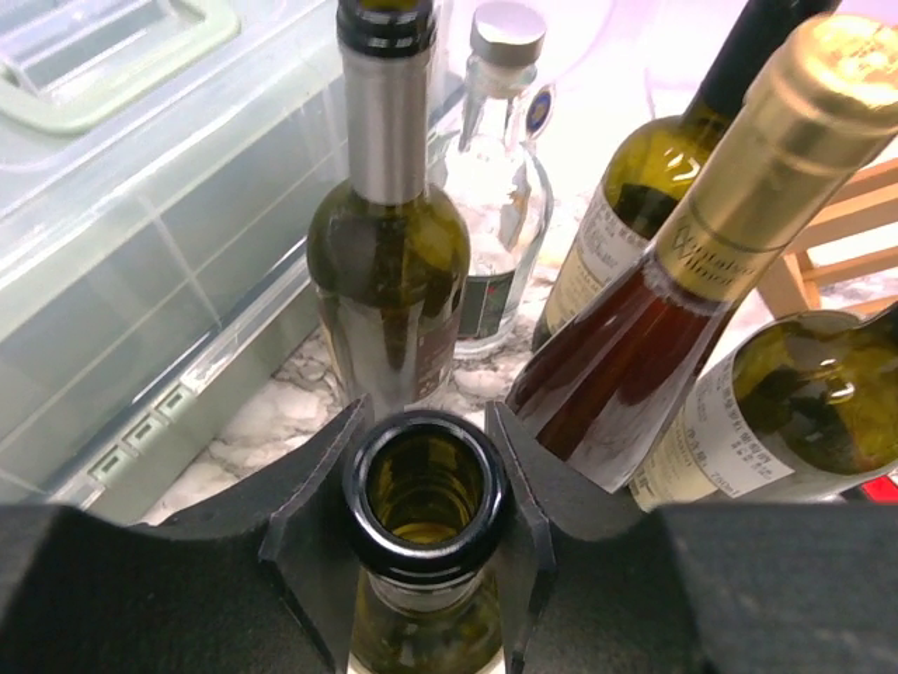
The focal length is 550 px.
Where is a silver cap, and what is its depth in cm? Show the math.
Pixel: (507, 28)
Edge pixels: (472, 30), (543, 39)
Size in the image = √((543 − 472)² + (39 − 30)²) = 72 px
Actual size ≈ 3.1 cm
Distance = focal length × actual size / size in the image = 550 × 3.1 / 72 = 23.7 cm
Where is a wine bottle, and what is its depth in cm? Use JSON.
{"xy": [655, 164], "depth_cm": 26.0}
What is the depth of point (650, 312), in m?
0.168
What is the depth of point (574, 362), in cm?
20.6
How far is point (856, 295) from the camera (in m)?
0.499
